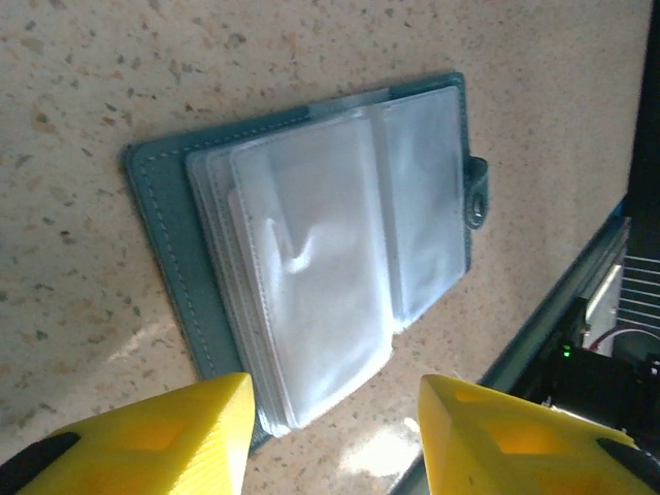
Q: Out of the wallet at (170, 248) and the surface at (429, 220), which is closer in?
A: the wallet at (170, 248)
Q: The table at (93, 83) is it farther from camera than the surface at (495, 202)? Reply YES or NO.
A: NO
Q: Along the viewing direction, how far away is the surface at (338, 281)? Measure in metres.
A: 0.131 metres
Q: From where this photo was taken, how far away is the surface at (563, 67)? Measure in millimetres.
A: 288 millimetres
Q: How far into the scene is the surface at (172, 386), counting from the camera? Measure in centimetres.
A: 11.6 centimetres
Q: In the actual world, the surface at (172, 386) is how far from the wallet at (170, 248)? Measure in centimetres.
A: 4.2 centimetres
